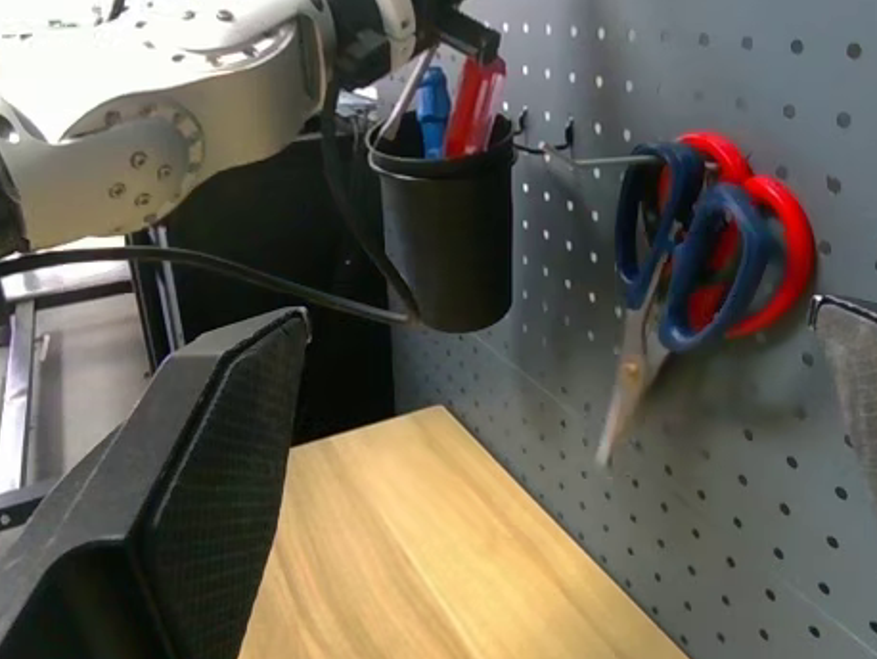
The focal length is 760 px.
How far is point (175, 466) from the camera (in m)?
0.068
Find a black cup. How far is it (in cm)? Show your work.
Location: (447, 209)
Edge pixels: (386, 222), (512, 224)
Size in pixels = √((512 − 386)² + (224 − 222)²) = 126 px
Real size ≈ 7.1 cm
Depth = focal length × real size ÷ size in pixels = 760 × 7.1 ÷ 126 = 42.8 cm
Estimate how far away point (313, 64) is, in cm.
29.2
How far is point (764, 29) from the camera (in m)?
0.293
